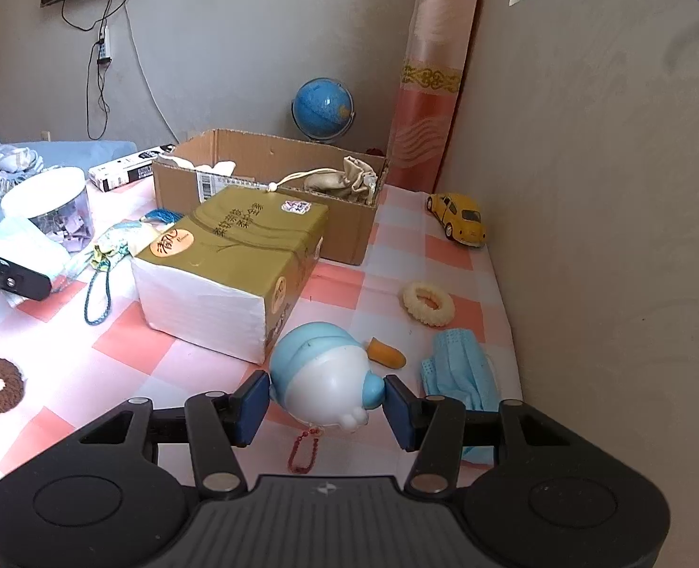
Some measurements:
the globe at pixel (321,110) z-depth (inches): 39.8
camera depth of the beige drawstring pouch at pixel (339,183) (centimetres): 30.6
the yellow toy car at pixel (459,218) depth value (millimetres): 399
